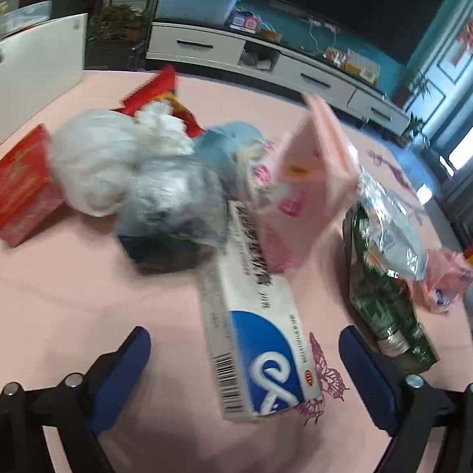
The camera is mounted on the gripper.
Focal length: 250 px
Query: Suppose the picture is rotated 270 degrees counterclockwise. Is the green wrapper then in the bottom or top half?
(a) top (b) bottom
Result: b
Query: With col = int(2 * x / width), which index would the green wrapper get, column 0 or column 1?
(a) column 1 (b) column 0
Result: a
